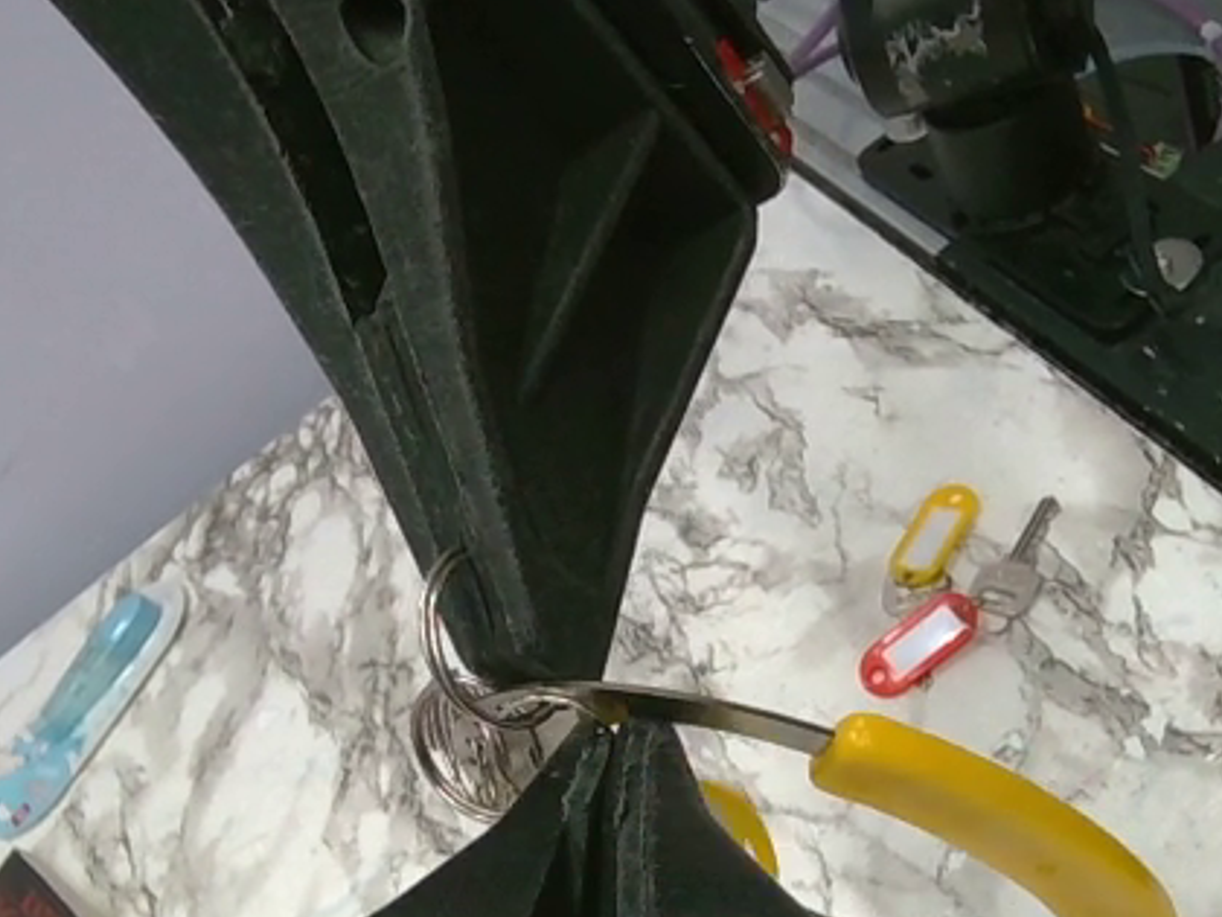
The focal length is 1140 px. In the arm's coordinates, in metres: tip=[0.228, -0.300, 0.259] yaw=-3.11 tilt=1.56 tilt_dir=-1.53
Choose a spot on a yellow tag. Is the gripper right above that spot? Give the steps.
Yellow tag: at (932, 528)
Where the gripper would land: (618, 751)
Gap right in the picture ≈ 0.007 m
Gap up in the picture ≈ 0.221 m
Picture right, in the arm's axes = (cos(yaw), sin(yaw)) = (cos(-3.11), sin(-3.11)) = (-1.000, -0.032)
Picture up, in the arm's axes = (-sin(yaw), cos(yaw)) = (0.032, -1.000)
Move = gap right × picture right + gap up × picture up = 0.007 × (-1.000, -0.032) + 0.221 × (0.032, -1.000) = (0.000, -0.221) m
Target = tip + move = (0.228, -0.300) + (0.000, -0.221) = (0.228, -0.521) m
Length of the move = √(0.000² + (-0.221)²) = 0.221 m
Lined up (within 0.02 m)? 0.221 ≥ 0.02, so no
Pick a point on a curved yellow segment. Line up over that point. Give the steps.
Curved yellow segment: at (987, 813)
Where the gripper would land: (618, 751)
Gap right in the picture ≈ 0.037 m
Gap up in the picture ≈ 0.003 m
Picture right, in the arm's axes = (cos(yaw), sin(yaw)) = (cos(-3.11), sin(-3.11)) = (-1.000, -0.032)
Picture up, in the arm's axes = (-sin(yaw), cos(yaw)) = (0.032, -1.000)
Move = gap right × picture right + gap up × picture up = 0.037 × (-1.000, -0.032) + 0.003 × (0.032, -1.000) = (-0.037, -0.004) m
Target = tip + move = (0.228, -0.300) + (-0.037, -0.004) = (0.191, -0.304) m
Length of the move = √((-0.037)² + (-0.004)²) = 0.037 m
Lined up before moving (within 0.02 m)? 0.037 ≥ 0.02, so no
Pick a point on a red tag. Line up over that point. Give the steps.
Red tag: at (920, 647)
Where the gripper would land: (618, 751)
Gap right in the picture ≈ -0.006 m (measured parallel to the ground, though from here the point appears right of the landing spot)
Gap up in the picture ≈ 0.167 m
Picture right, in the arm's axes = (cos(yaw), sin(yaw)) = (cos(-3.11), sin(-3.11)) = (-1.000, -0.032)
Picture up, in the arm's axes = (-sin(yaw), cos(yaw)) = (0.032, -1.000)
Move = gap right × picture right + gap up × picture up = -0.006 × (-1.000, -0.032) + 0.167 × (0.032, -1.000) = (0.011, -0.167) m
Target = tip + move = (0.228, -0.300) + (0.011, -0.167) = (0.239, -0.467) m
Length of the move = √(0.011² + (-0.167)²) = 0.167 m
Lined up before moving (within 0.02 m)? 0.167 ≥ 0.02, so no
